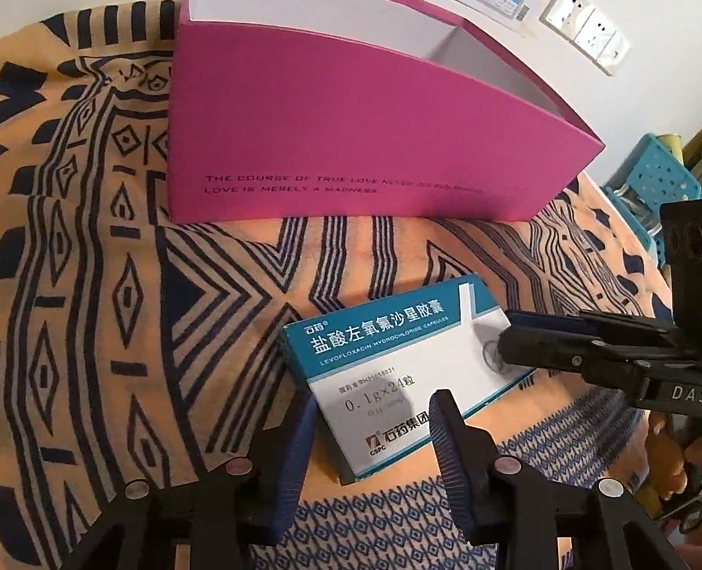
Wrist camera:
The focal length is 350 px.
Tell which is farther away: the point at (105, 99) or the point at (185, 220).
A: the point at (185, 220)
B: the point at (105, 99)
B

Tell which is farther away: the point at (333, 260) or the point at (620, 163).
A: the point at (620, 163)
B: the point at (333, 260)
A

Tell which is farther away: the point at (414, 157) or the point at (590, 216).
A: the point at (414, 157)
B: the point at (590, 216)
B

What depth would a depth sensor at the camera report for the point at (317, 173)?
A: 168 mm
B: 360 mm
A

Can you estimate how far the point at (105, 99) is from the point at (333, 260)?
A: 223 mm
B: 444 mm
A

What's the distance between the point at (590, 216) and the point at (414, 157)?
A: 310 mm
B: 127 mm
C: 198 mm
A

